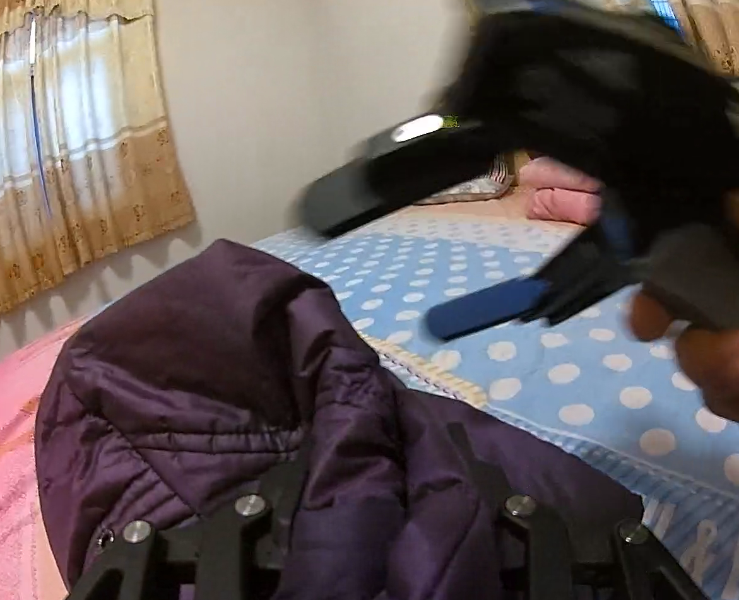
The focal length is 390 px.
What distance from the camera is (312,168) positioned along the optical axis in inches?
84.83

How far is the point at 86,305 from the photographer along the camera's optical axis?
1.520m

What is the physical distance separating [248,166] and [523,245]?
1.648m

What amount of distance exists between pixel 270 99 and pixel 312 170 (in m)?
0.496

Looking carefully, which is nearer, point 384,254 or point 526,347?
point 526,347

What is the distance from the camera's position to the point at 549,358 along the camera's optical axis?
0.358 m

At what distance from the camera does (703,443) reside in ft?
0.650

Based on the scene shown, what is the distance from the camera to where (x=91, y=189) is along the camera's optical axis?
1.406 m

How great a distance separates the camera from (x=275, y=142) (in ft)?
6.505

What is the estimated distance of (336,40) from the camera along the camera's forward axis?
181.7 cm

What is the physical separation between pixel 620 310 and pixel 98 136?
202.8 cm

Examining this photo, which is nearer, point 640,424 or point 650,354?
point 640,424

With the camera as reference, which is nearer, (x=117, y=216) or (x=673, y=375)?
(x=673, y=375)

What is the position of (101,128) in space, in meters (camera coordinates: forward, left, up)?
(1.369, 1.268, 0.841)

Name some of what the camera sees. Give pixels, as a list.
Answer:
- dark purple padded jacket (246, 384)

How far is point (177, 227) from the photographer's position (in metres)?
1.725

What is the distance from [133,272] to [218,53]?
1236 millimetres

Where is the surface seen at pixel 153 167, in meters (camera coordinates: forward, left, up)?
(1.581, 1.046, 0.659)
